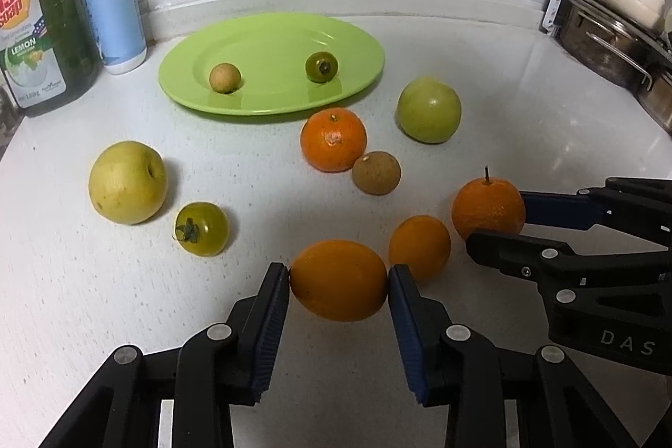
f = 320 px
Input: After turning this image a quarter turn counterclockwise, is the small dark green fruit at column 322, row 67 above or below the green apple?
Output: below
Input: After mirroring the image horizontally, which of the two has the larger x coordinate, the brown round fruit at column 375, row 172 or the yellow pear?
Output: the yellow pear
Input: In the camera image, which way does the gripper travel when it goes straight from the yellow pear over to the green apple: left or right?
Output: right
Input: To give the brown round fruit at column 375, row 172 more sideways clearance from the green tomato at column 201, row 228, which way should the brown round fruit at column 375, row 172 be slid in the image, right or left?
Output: right
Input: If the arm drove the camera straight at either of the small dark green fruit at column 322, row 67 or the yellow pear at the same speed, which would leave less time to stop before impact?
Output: the yellow pear
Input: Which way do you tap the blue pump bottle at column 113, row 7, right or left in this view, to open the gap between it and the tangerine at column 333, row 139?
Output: left
